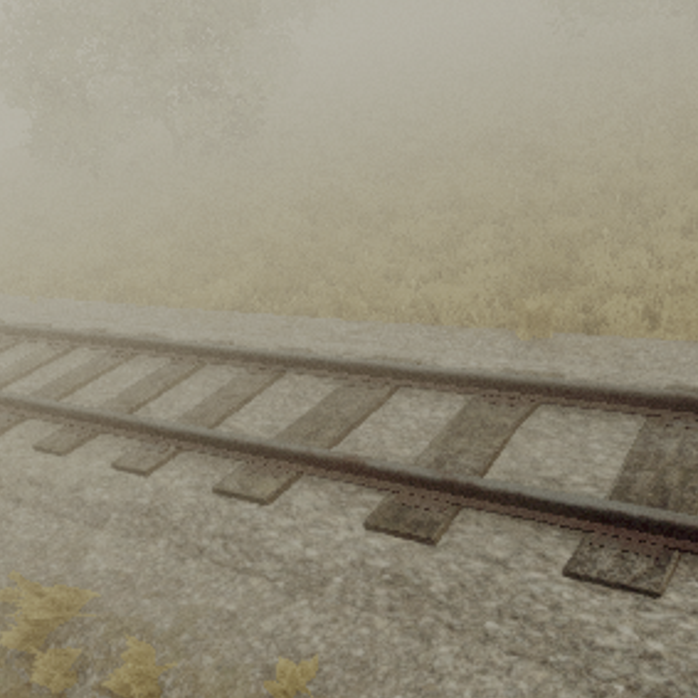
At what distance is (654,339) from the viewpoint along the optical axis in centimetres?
801

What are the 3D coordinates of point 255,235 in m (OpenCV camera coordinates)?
(-1.68, -1.95, 14.28)

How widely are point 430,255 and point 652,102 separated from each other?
36.0ft

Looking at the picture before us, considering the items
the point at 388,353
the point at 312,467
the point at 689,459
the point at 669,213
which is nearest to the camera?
the point at 689,459

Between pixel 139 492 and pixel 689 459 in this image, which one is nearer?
pixel 689 459

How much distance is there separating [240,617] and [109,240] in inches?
487

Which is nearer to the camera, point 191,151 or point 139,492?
point 139,492

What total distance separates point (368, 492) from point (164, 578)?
1.59m

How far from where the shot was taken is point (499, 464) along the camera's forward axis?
580cm

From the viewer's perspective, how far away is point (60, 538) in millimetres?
6069

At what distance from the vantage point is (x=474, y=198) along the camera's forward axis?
13597 millimetres

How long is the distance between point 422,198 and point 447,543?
1071 cm

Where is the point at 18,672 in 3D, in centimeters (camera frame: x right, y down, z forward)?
(-222, 218, 505)

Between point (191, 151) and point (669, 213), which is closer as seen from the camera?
point (669, 213)

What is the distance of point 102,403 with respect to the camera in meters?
8.04

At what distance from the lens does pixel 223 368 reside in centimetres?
837

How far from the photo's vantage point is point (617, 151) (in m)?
15.1

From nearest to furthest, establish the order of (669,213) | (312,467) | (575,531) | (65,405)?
(575,531)
(312,467)
(65,405)
(669,213)

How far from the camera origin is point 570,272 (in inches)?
405

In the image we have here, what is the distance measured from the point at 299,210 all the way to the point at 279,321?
5.99 m

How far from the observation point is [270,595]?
16.5ft

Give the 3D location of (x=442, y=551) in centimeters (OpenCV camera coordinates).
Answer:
(60, 131, 496)

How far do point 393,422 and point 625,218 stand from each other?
24.3 feet
